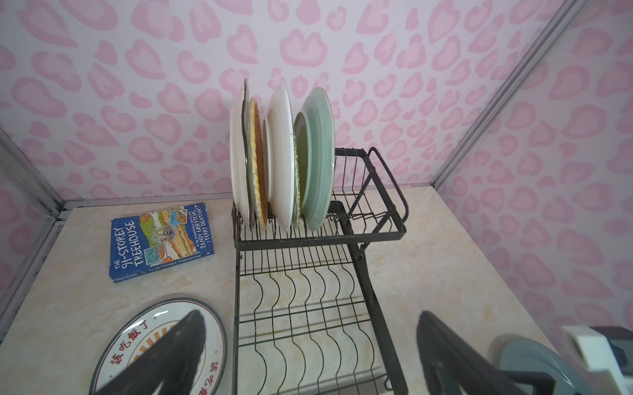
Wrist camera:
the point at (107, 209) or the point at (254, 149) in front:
The point at (254, 149)
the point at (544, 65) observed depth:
56.9 cm
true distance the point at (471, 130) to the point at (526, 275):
43.5 cm
